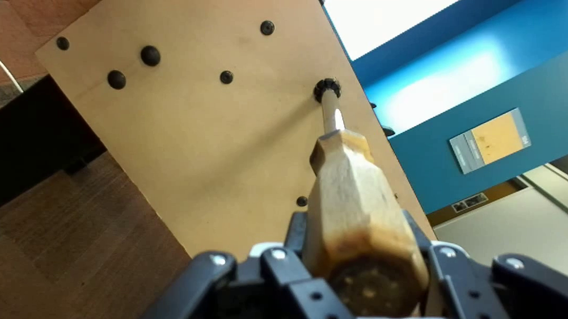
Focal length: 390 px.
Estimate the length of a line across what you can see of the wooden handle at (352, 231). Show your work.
Physical size ≈ 3.7 cm
Edges: (302, 256), (400, 208)
Size in the image = sqrt((400 - 302)^2 + (256 - 208)^2) = 109 px
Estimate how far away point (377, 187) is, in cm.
14.4
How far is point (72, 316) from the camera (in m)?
1.070
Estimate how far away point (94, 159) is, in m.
1.430
